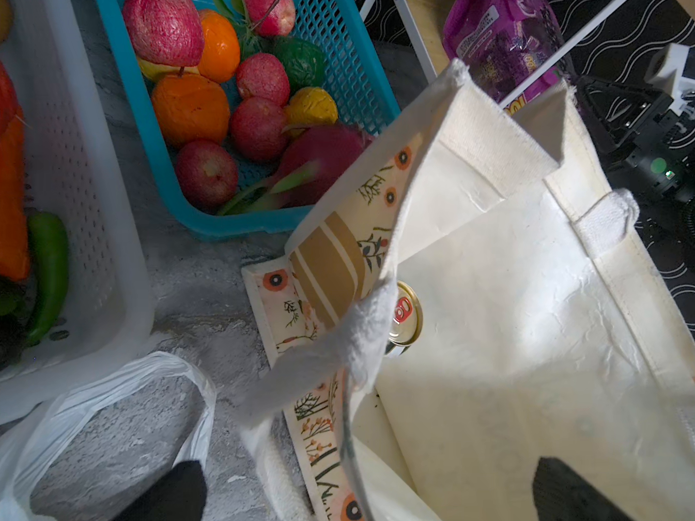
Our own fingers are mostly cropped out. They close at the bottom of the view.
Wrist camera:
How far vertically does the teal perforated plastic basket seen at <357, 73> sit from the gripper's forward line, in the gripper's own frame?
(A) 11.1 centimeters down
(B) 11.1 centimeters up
(B) 11.1 centimeters up
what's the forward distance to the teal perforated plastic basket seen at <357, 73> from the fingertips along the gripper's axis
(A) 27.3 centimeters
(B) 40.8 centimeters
(B) 40.8 centimeters
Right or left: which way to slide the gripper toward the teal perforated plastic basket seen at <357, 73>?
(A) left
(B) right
(A) left
